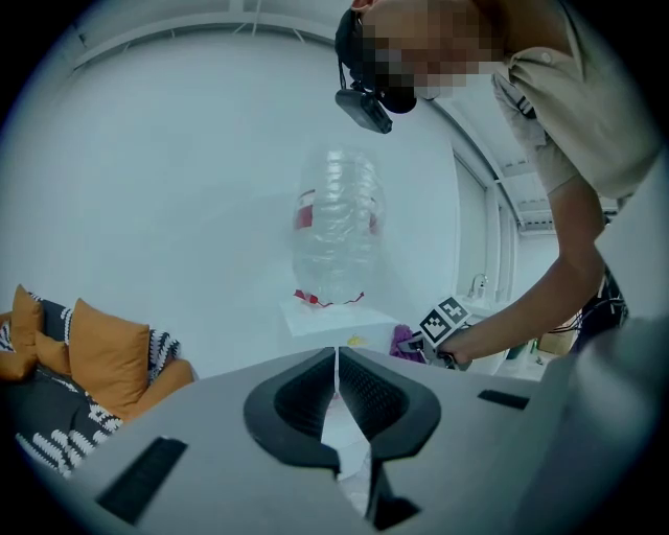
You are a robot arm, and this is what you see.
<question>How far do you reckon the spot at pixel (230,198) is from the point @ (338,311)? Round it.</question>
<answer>23 inches</answer>
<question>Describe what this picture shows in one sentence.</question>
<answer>A fisheye view past a dark two-fingered gripper shows a person leaning over in a white room, with a large clear plastic bottle against the wall and orange cushions on the left.</answer>
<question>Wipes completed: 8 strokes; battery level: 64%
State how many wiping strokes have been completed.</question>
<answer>8 wiping strokes have been completed.</answer>
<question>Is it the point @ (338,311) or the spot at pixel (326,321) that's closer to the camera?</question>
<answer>the spot at pixel (326,321)</answer>
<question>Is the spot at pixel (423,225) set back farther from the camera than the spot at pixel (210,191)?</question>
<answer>yep</answer>
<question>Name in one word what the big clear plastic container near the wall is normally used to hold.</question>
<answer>Water</answer>
